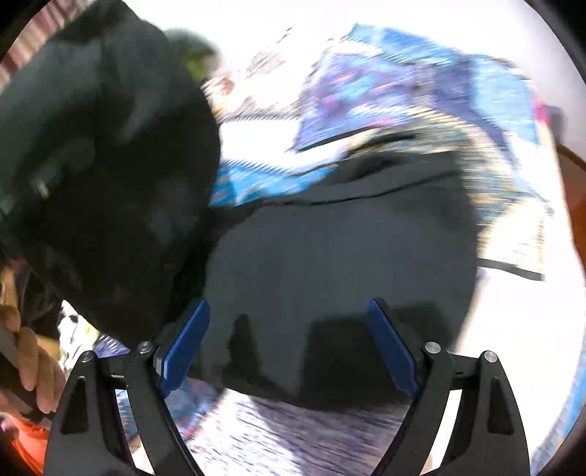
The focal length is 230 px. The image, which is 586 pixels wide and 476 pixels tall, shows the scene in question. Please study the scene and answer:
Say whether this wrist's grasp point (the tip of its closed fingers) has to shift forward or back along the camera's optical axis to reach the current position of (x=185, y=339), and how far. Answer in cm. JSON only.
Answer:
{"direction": "back", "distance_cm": 5.0}

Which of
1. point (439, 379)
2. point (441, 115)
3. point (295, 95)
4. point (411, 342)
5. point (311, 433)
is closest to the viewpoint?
point (439, 379)

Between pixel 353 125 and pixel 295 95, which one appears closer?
pixel 353 125

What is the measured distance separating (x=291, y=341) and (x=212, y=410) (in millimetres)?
112

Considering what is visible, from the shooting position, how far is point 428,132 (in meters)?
0.18

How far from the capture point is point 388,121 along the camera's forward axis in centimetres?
20.6

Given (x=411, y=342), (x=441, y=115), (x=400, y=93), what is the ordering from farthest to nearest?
(x=400, y=93) > (x=441, y=115) > (x=411, y=342)

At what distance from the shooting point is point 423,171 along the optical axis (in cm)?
16.2

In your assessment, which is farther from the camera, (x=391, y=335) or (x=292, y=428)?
(x=292, y=428)

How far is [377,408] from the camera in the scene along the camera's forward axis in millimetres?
114

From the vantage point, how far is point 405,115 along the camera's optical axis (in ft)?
0.65

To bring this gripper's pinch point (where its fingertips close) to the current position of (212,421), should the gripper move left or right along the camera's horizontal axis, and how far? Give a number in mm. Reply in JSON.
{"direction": "left", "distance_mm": 68}

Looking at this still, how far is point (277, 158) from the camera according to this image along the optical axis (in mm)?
339

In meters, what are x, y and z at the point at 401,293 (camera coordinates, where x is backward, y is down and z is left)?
(-0.135, 0.034, -0.078)

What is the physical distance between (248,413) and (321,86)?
447 mm

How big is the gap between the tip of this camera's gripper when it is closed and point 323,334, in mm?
36

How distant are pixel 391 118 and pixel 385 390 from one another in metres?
0.26

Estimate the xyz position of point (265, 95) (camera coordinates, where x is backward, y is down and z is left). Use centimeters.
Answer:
(-35.1, -27.1, 3.8)

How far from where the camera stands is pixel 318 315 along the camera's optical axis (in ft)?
0.48

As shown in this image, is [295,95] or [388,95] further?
[295,95]

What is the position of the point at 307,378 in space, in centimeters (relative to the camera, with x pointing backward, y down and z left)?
(-13.2, 9.2, -1.5)

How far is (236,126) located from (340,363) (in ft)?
1.39

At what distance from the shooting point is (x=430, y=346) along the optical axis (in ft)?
0.21

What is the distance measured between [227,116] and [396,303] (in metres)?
0.46

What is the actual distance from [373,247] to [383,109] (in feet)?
0.60

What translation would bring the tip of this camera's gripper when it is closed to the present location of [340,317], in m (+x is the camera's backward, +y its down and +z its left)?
(-0.012, 0.013, -0.035)

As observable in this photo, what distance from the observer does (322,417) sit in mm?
128
